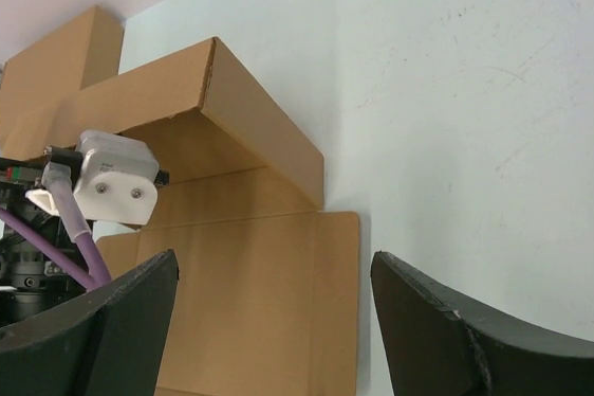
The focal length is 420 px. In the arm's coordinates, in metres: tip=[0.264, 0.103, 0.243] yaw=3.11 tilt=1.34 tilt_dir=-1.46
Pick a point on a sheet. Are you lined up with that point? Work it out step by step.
Sheet: pixel (251, 306)
Where the gripper would land, going straight down: (423, 331)
Error right in the image ~ -0.161 m
Error up in the image ~ 0.036 m
Image right, in the arm's axes = (cos(yaw), sin(yaw)) = (cos(3.11), sin(3.11)) = (-1.000, 0.032)
Image up, in the arm's axes = (-sin(yaw), cos(yaw)) = (-0.032, -1.000)
Move = error right * image right + error up * image up = -0.161 * (-1.000, 0.032) + 0.036 * (-0.032, -1.000) = (0.160, -0.041) m
Goal = tip + move = (0.264, 0.103) + (0.160, -0.041) = (0.424, 0.062) m
Length of the move = sqrt(0.160**2 + (-0.041)**2) = 0.165 m
Lined up (within 0.02 m)? 0.165 >= 0.02, so no
